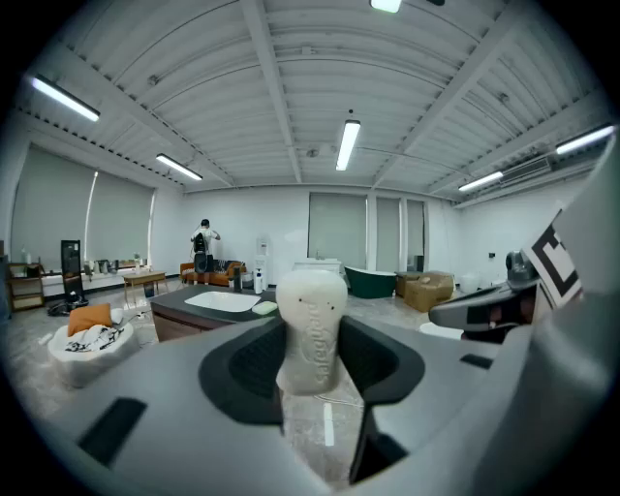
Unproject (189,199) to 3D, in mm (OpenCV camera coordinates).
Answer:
(-3748, -1512, 3620)

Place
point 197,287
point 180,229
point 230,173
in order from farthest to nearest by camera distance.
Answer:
point 180,229
point 230,173
point 197,287

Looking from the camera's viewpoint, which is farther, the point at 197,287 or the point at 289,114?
the point at 289,114

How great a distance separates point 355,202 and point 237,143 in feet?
9.79

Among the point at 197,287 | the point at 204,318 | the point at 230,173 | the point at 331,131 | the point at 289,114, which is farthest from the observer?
the point at 230,173

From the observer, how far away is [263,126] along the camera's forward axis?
173.3cm

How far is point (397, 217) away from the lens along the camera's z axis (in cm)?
362.4

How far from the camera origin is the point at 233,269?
937mm

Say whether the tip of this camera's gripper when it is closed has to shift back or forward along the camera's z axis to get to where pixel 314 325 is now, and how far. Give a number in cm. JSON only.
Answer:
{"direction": "back", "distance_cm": 2.4}

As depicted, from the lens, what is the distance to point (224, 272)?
3.11 m

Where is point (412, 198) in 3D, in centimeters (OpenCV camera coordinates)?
(286.6, -140.6, 351.0)

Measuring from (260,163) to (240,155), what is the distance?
458mm

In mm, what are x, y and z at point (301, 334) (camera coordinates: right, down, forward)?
(-6, 56, 85)

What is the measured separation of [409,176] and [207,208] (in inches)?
213.85

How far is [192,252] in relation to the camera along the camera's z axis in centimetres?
357.5

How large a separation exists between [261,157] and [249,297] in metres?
2.79

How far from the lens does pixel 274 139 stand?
2072 millimetres

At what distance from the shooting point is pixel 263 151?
237.7 centimetres

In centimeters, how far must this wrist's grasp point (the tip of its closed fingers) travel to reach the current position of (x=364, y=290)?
309.1

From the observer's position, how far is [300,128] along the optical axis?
179.9cm

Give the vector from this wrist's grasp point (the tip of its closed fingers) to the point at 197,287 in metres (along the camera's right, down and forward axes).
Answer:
(-0.862, 0.244, 0.806)

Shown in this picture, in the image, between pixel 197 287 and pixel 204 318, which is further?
pixel 197 287

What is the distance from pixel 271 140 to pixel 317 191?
175.0 cm

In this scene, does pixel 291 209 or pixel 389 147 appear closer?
pixel 389 147

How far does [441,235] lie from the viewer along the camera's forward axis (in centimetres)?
339.6

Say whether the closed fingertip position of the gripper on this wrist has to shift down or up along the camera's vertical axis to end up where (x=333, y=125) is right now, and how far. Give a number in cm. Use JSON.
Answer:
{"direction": "up", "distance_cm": 181.0}

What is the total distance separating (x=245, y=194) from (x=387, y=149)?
3.46 metres
